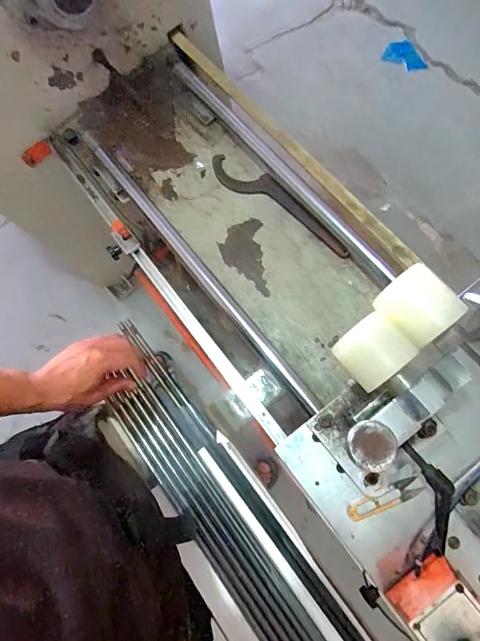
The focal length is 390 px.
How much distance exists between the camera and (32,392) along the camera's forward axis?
47.1cm

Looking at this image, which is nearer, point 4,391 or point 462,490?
point 4,391

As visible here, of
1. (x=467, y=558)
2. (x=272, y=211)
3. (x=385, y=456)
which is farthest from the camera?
(x=272, y=211)

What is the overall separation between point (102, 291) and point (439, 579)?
1331mm

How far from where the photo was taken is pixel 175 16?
83.6cm

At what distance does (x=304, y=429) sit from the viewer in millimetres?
553

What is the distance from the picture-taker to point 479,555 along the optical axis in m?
0.49

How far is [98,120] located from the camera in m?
0.87

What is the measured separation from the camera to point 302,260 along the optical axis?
2.323 ft

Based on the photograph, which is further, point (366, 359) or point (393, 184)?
point (393, 184)

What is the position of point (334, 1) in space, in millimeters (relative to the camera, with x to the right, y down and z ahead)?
(372, -1256, 1557)

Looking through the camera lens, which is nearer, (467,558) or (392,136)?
(467,558)

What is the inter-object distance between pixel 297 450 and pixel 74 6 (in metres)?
0.78

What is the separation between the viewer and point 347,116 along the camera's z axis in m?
1.75

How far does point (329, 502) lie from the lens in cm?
52.3

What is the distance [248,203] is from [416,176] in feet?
4.23

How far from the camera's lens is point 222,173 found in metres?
0.78

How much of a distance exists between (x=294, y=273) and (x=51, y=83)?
61.5cm

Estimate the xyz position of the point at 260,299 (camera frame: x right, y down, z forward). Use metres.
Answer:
(0.037, -0.037, 0.703)

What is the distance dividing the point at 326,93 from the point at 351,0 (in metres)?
0.32

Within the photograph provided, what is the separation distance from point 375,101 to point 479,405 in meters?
1.57

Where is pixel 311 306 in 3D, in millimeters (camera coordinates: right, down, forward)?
(125, -25, 694)

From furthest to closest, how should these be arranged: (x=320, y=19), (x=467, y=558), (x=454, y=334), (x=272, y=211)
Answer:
(x=320, y=19), (x=272, y=211), (x=467, y=558), (x=454, y=334)
